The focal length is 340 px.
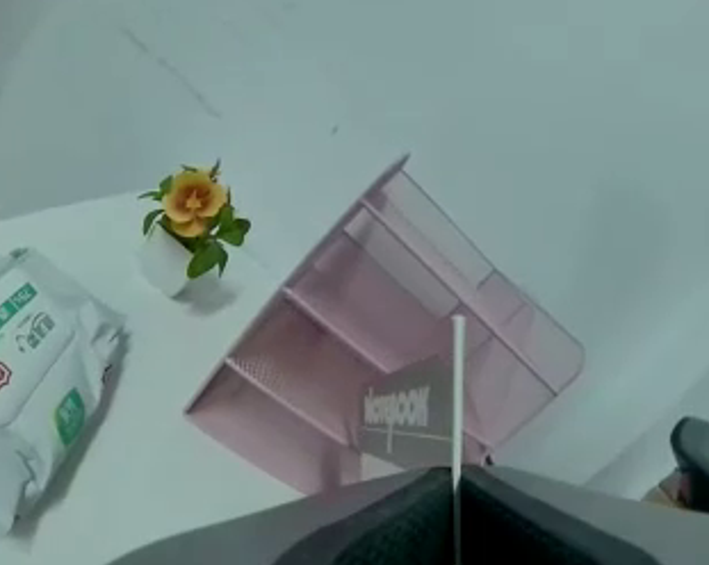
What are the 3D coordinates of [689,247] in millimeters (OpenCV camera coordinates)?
(731, -99, 532)

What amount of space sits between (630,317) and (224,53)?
92.9 centimetres

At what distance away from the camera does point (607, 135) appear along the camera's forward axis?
19.47 inches

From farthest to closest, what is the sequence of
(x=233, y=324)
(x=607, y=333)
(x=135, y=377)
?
(x=607, y=333), (x=233, y=324), (x=135, y=377)

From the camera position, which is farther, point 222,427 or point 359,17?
point 359,17

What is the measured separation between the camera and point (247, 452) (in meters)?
0.297

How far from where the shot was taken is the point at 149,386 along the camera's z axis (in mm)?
282

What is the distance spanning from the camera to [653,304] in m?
0.576

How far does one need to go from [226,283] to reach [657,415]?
0.845m

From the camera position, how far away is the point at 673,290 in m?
0.564

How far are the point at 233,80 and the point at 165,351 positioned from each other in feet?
1.415

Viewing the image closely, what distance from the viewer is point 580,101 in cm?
48.4

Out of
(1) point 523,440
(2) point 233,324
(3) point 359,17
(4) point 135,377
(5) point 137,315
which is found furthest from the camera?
(1) point 523,440

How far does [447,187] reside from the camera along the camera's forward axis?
21.64 inches

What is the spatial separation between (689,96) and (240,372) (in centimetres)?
89.5

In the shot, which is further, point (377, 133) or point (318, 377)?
point (377, 133)

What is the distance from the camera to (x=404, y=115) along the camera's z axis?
0.523 metres

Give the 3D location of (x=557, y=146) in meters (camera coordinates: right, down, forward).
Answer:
(0.340, -0.249, 0.512)

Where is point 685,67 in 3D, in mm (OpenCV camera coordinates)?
(624, -471, 429)

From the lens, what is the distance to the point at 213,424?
0.967 ft

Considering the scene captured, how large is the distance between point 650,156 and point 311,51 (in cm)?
64.7

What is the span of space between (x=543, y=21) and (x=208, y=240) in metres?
0.611

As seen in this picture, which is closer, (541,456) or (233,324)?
(233,324)
